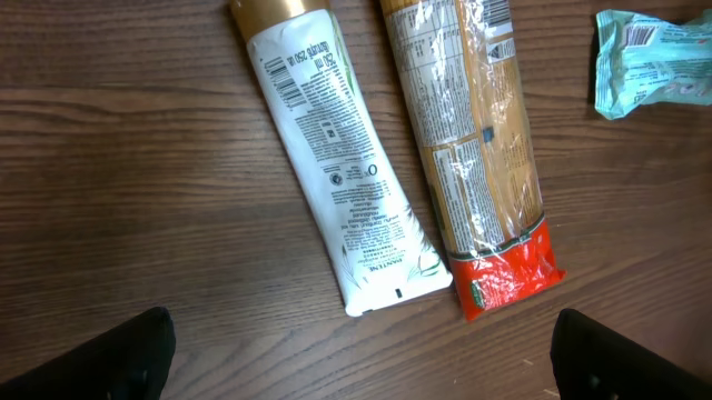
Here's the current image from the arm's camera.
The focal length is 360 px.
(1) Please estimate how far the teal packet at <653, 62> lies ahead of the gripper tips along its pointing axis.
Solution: roughly 22.8 cm
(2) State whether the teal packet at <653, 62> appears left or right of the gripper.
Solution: right
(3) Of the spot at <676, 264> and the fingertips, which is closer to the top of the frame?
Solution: the spot at <676, 264>
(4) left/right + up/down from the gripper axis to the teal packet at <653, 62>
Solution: right by 23.1 cm / up by 4.7 cm
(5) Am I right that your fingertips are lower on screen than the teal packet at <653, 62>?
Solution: yes
